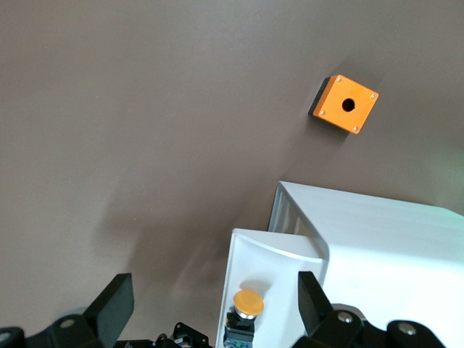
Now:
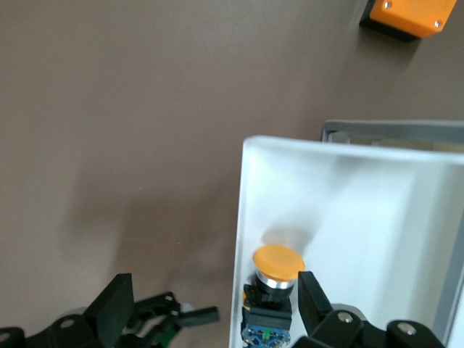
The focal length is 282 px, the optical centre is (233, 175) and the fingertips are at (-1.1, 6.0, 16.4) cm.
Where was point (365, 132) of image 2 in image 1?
[294, 208]
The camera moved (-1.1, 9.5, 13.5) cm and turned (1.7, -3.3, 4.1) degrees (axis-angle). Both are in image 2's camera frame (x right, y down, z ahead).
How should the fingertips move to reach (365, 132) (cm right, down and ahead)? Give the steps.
Same point in image 1: (294, 208)
Lens distortion: small
With the camera's turn undone = (294, 208) rotated by (-1.7, 3.3, -4.1) degrees = (314, 212)
Shift in y = 212 - 132 = 80 px
Pixels from centre = 212 - 175 = 37 px
Depth = (focal length · move down - pixels from centre · move ahead) / shift = (282 · 9.5 - 37 · 13.5) / 80 = (2679 - 499.5) / 80 = 2179.5 / 80 = 27.2 cm
Right of the camera ≈ 12.9 cm
Down from the camera ≈ -4.2 cm
Offset = (right, down, depth) - fingertips = (12.9, -4.2, 27.2) - (-1.1, 6.0, 16.4) = (14.0, -10.2, 10.8) cm
Would the fingertips close on that exact spot? no
